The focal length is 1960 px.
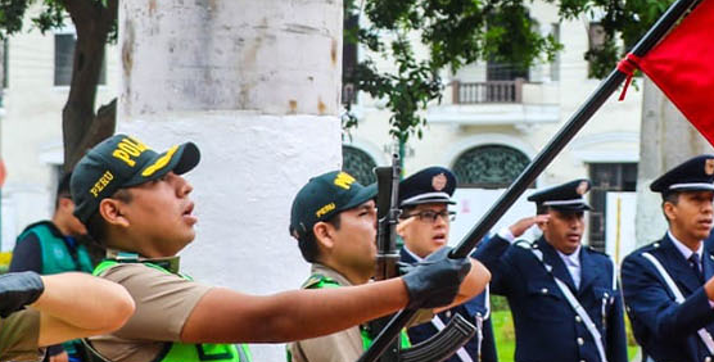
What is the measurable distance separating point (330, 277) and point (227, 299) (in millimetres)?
1329

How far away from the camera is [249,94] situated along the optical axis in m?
6.32

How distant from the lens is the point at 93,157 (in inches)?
185

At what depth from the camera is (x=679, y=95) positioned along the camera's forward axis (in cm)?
493

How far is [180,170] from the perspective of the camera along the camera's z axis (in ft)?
15.4

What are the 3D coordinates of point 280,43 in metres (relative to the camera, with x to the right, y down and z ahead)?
(-0.25, -0.45, 6.36)

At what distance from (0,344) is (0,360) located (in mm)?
39

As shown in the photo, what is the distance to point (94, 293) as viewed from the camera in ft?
12.9

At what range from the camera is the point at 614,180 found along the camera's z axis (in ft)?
156

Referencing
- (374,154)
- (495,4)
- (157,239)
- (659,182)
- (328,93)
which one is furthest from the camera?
(374,154)

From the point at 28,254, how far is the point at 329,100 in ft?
10.9

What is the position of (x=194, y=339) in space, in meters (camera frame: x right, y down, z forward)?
(-0.36, 0.36, 4.38)

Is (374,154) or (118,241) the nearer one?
(118,241)

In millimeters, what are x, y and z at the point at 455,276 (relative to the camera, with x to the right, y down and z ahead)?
(197, 192, 3920)

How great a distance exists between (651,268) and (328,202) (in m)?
3.01

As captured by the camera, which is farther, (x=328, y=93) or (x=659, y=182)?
(x=659, y=182)

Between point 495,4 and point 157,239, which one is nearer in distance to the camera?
point 157,239

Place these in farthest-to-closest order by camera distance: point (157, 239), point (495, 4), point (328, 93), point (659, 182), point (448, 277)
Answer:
1. point (495, 4)
2. point (659, 182)
3. point (328, 93)
4. point (157, 239)
5. point (448, 277)

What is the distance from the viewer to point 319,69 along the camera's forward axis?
6485 millimetres

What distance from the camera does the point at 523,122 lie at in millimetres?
48291

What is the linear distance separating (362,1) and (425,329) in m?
6.61

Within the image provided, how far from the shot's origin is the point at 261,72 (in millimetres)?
6341

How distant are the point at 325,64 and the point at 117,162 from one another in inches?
77.1
